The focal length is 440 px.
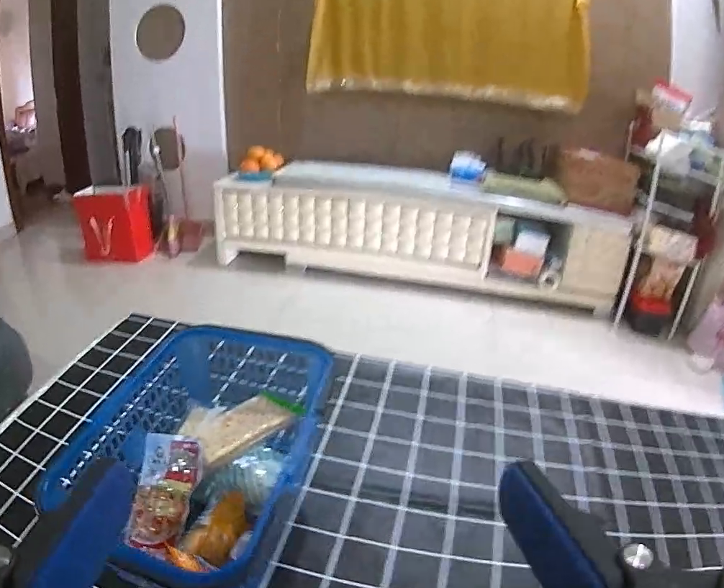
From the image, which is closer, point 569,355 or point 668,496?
point 668,496

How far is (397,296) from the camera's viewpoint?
5.727 feet

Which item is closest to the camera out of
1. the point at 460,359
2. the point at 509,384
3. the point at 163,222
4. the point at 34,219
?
the point at 509,384

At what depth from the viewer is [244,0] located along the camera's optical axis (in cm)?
171.7

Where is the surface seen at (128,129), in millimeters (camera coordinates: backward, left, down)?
(-1938, 1173, -884)

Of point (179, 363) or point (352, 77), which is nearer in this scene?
point (179, 363)

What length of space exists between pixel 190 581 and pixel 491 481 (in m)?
0.342

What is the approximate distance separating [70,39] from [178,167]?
2104mm

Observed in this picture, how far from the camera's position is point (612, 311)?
5.572ft

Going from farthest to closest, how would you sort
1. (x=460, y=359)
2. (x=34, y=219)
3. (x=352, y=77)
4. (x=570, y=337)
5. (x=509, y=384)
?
(x=34, y=219), (x=352, y=77), (x=570, y=337), (x=460, y=359), (x=509, y=384)

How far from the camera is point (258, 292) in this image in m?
1.731

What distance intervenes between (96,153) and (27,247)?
1.220 m

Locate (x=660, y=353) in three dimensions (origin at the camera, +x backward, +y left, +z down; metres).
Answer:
(-1.494, -1.230, 0.205)

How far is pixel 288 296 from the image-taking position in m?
1.712

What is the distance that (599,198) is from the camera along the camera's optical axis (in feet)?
5.117

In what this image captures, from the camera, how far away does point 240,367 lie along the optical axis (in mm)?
449

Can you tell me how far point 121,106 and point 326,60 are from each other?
3.885ft

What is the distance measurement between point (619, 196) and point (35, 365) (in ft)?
7.513

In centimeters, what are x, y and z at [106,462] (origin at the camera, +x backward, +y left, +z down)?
(-9.1, 6.4, 4.2)

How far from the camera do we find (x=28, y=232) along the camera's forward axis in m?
2.454

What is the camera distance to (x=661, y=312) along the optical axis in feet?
5.042

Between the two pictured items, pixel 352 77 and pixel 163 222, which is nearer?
pixel 352 77

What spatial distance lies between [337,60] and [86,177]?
2675 mm
